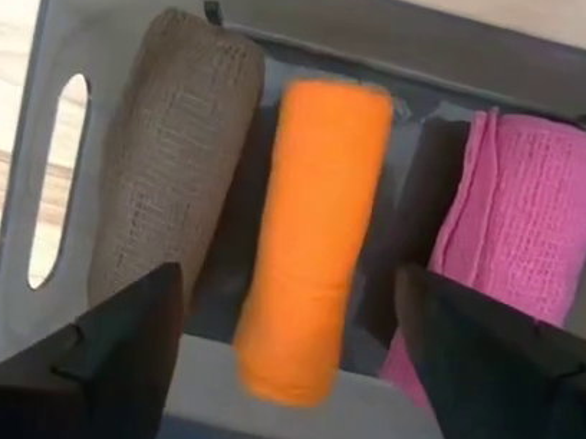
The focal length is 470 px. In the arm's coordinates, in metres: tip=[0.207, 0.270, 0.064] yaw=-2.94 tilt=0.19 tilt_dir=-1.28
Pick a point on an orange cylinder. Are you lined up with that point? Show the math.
Orange cylinder: at (316, 228)
Spot straight below the gripper: (294, 276)
Gap right in the image: about 0.005 m
Gap up in the image: about 0.012 m
Image right, in the arm's axes = (cos(yaw), sin(yaw)) = (cos(-2.94), sin(-2.94)) = (-0.980, -0.200)
Image up, in the arm's axes = (-sin(yaw), cos(yaw)) = (0.200, -0.980)
Move = gap right * image right + gap up * image up = 0.005 * (-0.980, -0.200) + 0.012 * (0.200, -0.980) = (-0.002, -0.013) m
Goal = tip + move = (0.207, 0.270) + (-0.002, -0.013) = (0.205, 0.257) m
Length of the move = sqrt((-0.002)^2 + (-0.013)^2) = 0.013 m
Lined up (within 0.02 m)? 0.013 < 0.02, so yes
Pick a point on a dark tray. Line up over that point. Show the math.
Dark tray: at (81, 35)
Spot straight below the gripper: (294, 276)
Gap right in the image: about -0.076 m
Gap up in the image: about 0.069 m
Image right, in the arm's axes = (cos(yaw), sin(yaw)) = (cos(-2.94), sin(-2.94)) = (-0.980, -0.200)
Image up, in the arm's axes = (-sin(yaw), cos(yaw)) = (0.200, -0.980)
Move = gap right * image right + gap up * image up = -0.076 * (-0.980, -0.200) + 0.069 * (0.200, -0.980) = (0.088, -0.052) m
Goal = tip + move = (0.207, 0.270) + (0.088, -0.052) = (0.295, 0.218) m
Length of the move = sqrt(0.088^2 + (-0.052)^2) = 0.102 m
Lined up to begin with (within 0.02 m)? 0.102 >= 0.02, so no
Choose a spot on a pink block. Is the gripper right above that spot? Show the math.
Pink block: at (526, 223)
Spot straight below the gripper: (294, 276)
Gap right in the image: about 0.070 m
Gap up in the image: about 0.008 m
Image right, in the arm's axes = (cos(yaw), sin(yaw)) = (cos(-2.94), sin(-2.94)) = (-0.980, -0.200)
Image up, in the arm's axes = (-sin(yaw), cos(yaw)) = (0.200, -0.980)
Move = gap right * image right + gap up * image up = 0.070 * (-0.980, -0.200) + 0.008 * (0.200, -0.980) = (-0.067, -0.022) m
Goal = tip + move = (0.207, 0.270) + (-0.067, -0.022) = (0.140, 0.248) m
Length of the move = sqrt((-0.067)^2 + (-0.022)^2) = 0.071 m
Lined up (within 0.02 m)? 0.071 >= 0.02, so no
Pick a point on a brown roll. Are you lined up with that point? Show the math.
Brown roll: at (175, 149)
Spot straight below the gripper: (294, 276)
Gap right in the image: about -0.033 m
Gap up in the image: about 0.029 m
Image right, in the arm's axes = (cos(yaw), sin(yaw)) = (cos(-2.94), sin(-2.94)) = (-0.980, -0.200)
Image up, in the arm's axes = (-sin(yaw), cos(yaw)) = (0.200, -0.980)
Move = gap right * image right + gap up * image up = -0.033 * (-0.980, -0.200) + 0.029 * (0.200, -0.980) = (0.038, -0.022) m
Goal = tip + move = (0.207, 0.270) + (0.038, -0.022) = (0.245, 0.248) m
Length of the move = sqrt(0.038^2 + (-0.022)^2) = 0.044 m
Lined up (within 0.02 m)? 0.044 >= 0.02, so no
